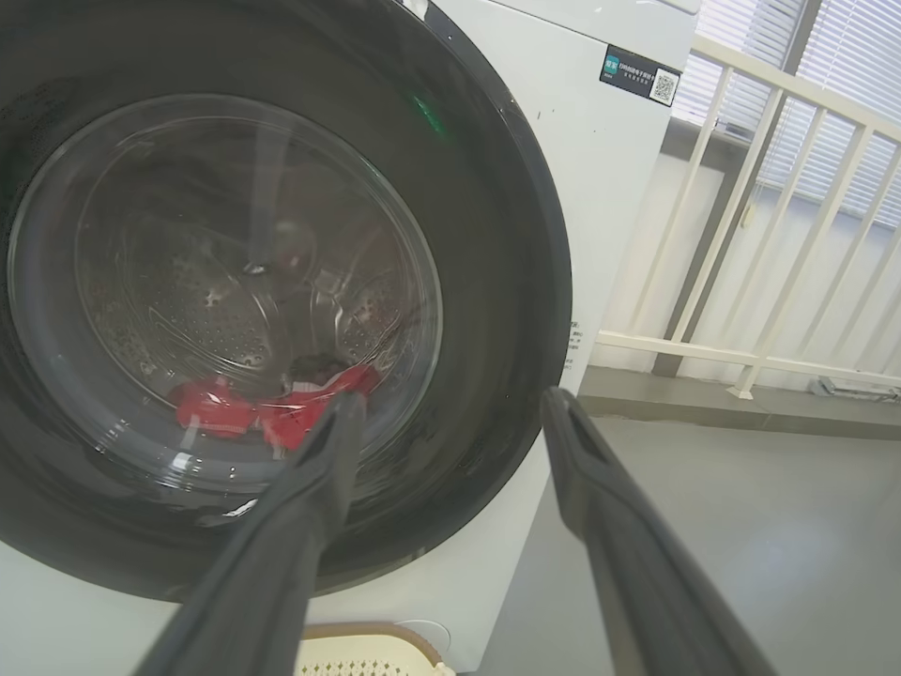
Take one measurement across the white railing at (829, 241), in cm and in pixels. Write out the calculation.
True span ≈ 86.8 cm
Edges: (781, 370), (877, 116)
Span in pixels = √((877 - 781)² + (370 - 116)²) = 272 px
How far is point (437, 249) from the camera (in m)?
0.324
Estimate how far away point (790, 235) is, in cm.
148.1
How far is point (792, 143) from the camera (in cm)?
132.1
